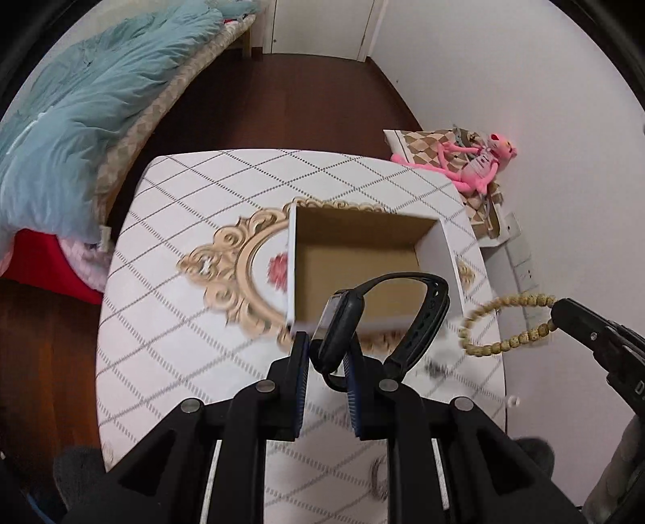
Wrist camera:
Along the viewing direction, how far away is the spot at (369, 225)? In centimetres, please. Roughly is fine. About 28 cm
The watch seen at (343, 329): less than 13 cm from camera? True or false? True
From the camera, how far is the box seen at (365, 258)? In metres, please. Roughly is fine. About 0.31 m
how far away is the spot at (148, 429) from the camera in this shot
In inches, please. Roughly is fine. About 7 in
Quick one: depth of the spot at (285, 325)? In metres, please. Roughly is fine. About 0.27 m
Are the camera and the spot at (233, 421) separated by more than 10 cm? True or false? False
